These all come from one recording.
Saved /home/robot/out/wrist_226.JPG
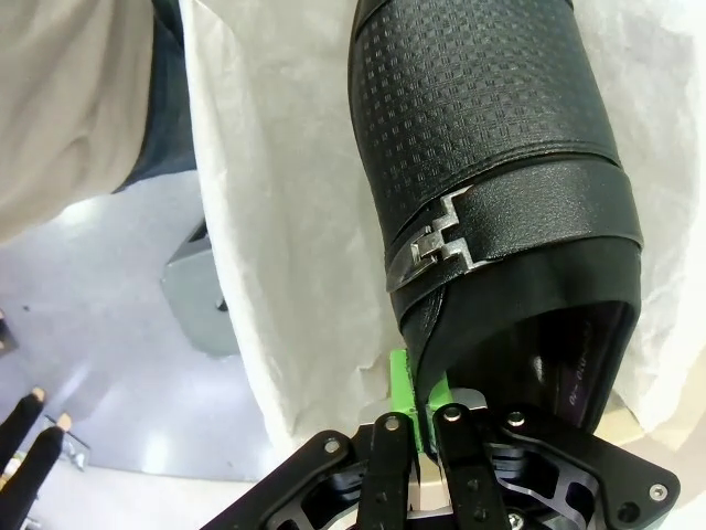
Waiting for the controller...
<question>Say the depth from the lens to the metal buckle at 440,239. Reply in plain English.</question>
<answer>The metal buckle at 440,239 has a depth from the camera of 4.3 in.</answer>
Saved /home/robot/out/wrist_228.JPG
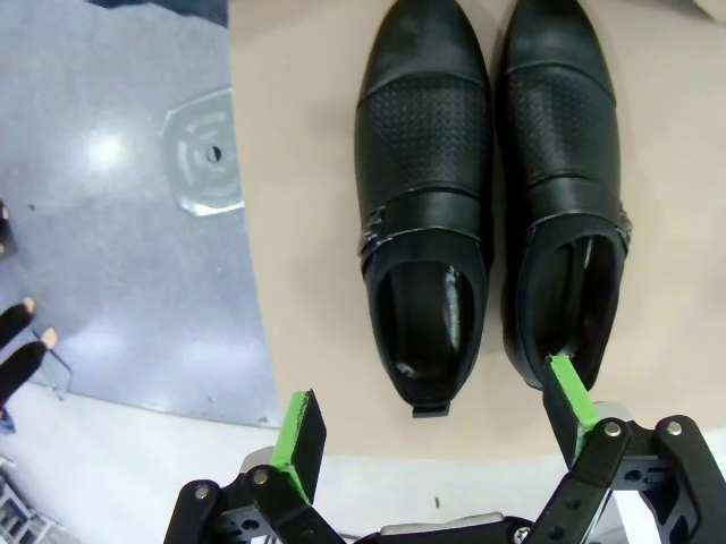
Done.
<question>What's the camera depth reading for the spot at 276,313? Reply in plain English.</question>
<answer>From the lens, the spot at 276,313 is about 13.8 in away.</answer>
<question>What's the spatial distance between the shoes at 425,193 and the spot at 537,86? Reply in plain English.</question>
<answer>The 3D distance between the shoes at 425,193 and the spot at 537,86 comes to 3.9 in.</answer>
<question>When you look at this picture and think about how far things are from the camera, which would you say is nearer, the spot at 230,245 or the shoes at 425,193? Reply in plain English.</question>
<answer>The nearer to the camera, of the spot at 230,245 and the shoes at 425,193, is the shoes at 425,193.</answer>
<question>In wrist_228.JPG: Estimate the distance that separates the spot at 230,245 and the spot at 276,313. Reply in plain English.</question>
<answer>A string stretched from the spot at 230,245 to the spot at 276,313 would measure 41.8 in.</answer>
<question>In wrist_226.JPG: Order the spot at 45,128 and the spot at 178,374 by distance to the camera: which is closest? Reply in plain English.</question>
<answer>Of the spot at 45,128 and the spot at 178,374, the lower depth value goes to the spot at 45,128.</answer>
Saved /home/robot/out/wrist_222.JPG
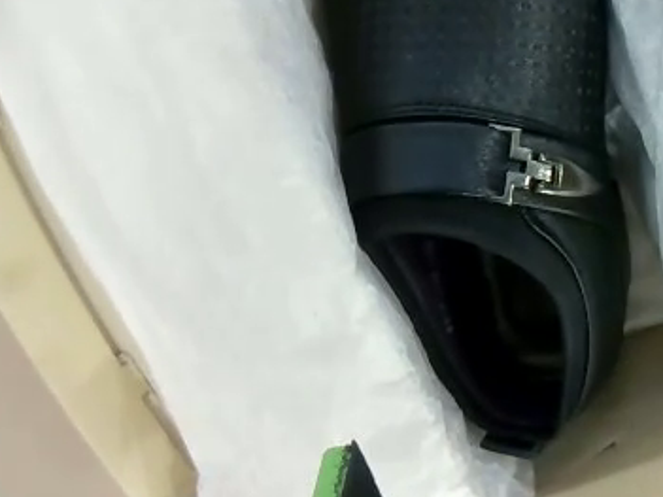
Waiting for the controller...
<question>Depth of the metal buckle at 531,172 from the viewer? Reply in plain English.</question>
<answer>The picture puts the metal buckle at 531,172 at a depth of 7.8 in.</answer>
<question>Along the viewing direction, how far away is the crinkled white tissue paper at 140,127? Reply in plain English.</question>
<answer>From where the picture was taken, the crinkled white tissue paper at 140,127 is about 9.1 in away.</answer>
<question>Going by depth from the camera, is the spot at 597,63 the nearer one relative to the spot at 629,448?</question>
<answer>Yes</answer>
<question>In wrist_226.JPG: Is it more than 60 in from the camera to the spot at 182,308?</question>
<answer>No</answer>
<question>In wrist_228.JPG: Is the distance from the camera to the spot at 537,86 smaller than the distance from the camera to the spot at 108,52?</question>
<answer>Yes</answer>
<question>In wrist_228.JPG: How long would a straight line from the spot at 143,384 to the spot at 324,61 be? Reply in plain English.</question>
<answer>The distance from the spot at 143,384 to the spot at 324,61 is 73.2 in.</answer>
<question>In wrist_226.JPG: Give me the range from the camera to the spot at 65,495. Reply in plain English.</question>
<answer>The distance between the lens and the spot at 65,495 is 78.4 in.</answer>
